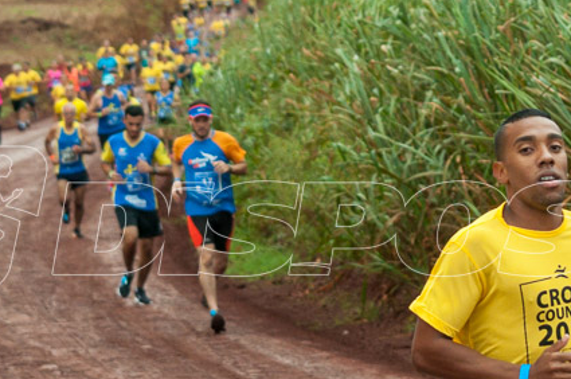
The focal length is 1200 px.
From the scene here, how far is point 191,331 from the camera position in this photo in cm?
1236

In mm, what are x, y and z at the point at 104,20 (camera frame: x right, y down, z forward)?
(-9015, -8439, 61241)

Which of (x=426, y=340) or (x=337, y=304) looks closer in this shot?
(x=426, y=340)

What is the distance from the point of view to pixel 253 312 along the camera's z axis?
13.6 metres

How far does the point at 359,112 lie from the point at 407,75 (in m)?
0.77

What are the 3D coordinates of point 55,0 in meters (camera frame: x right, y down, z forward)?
(-13.31, -11.01, 71.63)

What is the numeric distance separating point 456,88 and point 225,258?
2906mm

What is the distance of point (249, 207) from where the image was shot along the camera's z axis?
646 inches

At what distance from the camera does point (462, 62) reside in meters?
12.1

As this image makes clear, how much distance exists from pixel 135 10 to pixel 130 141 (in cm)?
5278

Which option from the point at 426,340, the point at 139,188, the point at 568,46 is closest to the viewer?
the point at 426,340

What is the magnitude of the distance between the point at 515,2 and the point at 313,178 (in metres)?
3.56

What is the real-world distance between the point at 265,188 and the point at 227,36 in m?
17.3

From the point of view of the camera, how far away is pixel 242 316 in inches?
527

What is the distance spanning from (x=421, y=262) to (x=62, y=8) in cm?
5762

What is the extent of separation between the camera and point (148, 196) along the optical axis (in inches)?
507

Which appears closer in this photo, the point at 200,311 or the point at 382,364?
the point at 382,364

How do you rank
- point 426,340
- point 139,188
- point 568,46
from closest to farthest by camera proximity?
point 426,340 → point 568,46 → point 139,188

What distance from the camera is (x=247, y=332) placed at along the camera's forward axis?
40.8 feet

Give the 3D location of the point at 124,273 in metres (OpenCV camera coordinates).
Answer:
(-1.95, 1.02, 14.97)

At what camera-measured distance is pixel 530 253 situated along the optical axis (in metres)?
3.77

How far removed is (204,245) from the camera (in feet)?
40.5

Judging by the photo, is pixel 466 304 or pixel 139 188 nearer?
pixel 466 304
